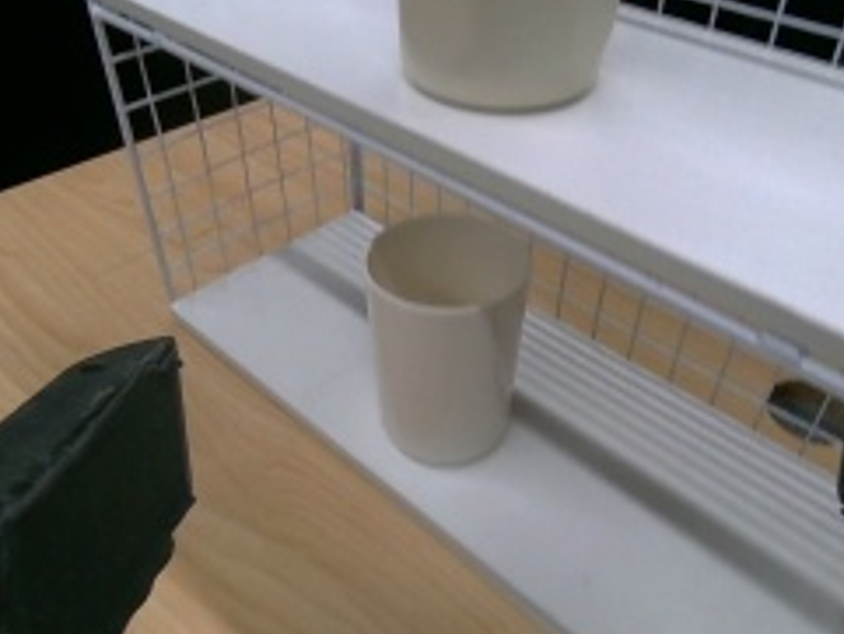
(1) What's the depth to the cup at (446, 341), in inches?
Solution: About 12.1 inches.
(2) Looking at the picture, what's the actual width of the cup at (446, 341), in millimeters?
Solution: About 61 millimeters.
